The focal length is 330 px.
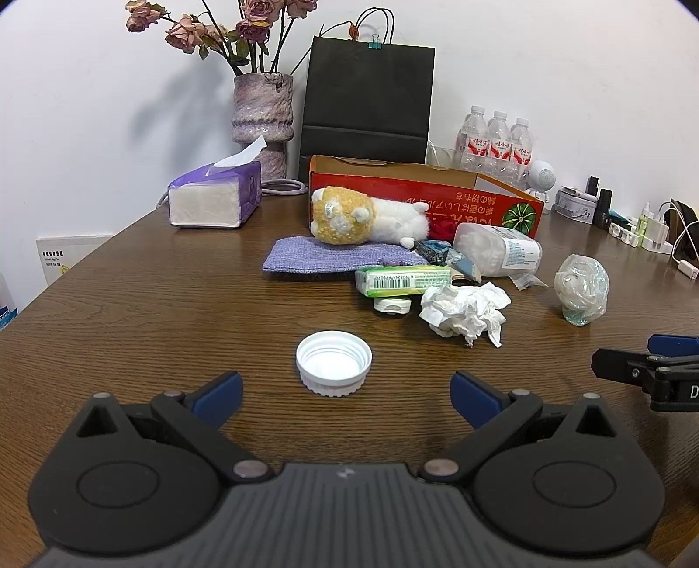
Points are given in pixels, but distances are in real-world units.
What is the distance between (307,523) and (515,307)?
26.8cm

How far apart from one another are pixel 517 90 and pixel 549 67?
5.57 inches

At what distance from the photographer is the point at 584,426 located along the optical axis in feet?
0.237

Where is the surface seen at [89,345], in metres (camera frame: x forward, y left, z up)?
(0.175, 0.181, -0.036)

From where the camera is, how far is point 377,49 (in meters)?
0.516

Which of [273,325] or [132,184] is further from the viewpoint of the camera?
[132,184]

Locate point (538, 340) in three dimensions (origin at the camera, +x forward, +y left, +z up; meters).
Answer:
(0.221, -0.148, -0.036)

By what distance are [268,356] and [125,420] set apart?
124mm

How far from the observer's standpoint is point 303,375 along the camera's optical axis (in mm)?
166

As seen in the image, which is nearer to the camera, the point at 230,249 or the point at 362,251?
the point at 362,251

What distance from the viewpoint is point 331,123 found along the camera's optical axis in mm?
579

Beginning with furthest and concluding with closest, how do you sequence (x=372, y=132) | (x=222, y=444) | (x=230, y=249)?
1. (x=372, y=132)
2. (x=230, y=249)
3. (x=222, y=444)

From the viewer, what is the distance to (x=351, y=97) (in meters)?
0.557

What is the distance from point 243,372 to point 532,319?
22.9cm

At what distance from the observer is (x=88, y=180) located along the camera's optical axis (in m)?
0.682

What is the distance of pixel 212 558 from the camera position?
0.110 ft

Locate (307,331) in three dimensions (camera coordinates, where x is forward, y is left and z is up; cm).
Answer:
(21.5, 2.6, -2.5)

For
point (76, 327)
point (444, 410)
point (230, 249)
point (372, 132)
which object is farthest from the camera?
point (372, 132)

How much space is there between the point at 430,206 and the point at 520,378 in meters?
0.255

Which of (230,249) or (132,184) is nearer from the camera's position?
(230,249)

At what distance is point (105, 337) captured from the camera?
184 millimetres

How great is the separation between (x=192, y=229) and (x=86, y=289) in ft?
0.561

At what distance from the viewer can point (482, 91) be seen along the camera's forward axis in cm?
63.0
